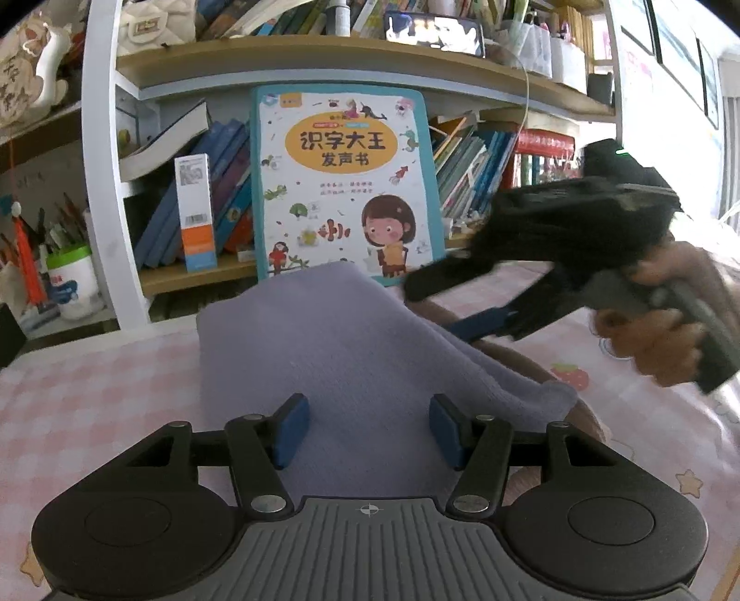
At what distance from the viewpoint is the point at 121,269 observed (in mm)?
321

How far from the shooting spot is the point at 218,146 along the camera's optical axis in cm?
39.1

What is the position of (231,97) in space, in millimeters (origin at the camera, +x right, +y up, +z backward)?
(-240, 381, -469)

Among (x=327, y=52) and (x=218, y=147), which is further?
(x=218, y=147)

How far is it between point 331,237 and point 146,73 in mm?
344

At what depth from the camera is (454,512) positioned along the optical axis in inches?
2.27

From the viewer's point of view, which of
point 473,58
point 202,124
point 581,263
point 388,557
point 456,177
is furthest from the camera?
point 456,177

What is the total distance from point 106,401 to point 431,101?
2.279 feet

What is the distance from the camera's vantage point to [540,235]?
0.153 m

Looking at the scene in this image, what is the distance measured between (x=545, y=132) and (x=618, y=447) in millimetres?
650

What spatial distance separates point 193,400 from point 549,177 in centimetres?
69.5

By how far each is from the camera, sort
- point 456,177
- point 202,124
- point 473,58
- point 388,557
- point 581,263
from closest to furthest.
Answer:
point 388,557
point 581,263
point 202,124
point 473,58
point 456,177

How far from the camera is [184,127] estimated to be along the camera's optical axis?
0.324m

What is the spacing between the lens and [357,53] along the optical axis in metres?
0.360

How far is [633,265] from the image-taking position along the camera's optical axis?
0.490ft

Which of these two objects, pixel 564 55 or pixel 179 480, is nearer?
pixel 179 480

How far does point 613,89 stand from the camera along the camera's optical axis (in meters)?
0.482

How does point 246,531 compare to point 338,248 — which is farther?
point 338,248

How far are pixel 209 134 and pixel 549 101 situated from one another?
2.085 feet

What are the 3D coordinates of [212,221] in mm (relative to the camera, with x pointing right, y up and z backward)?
(-196, 121, -386)

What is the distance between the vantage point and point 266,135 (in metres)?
0.371

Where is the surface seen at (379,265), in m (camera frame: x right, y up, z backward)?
(0.010, 0.067, -0.426)

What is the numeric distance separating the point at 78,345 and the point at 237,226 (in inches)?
10.57
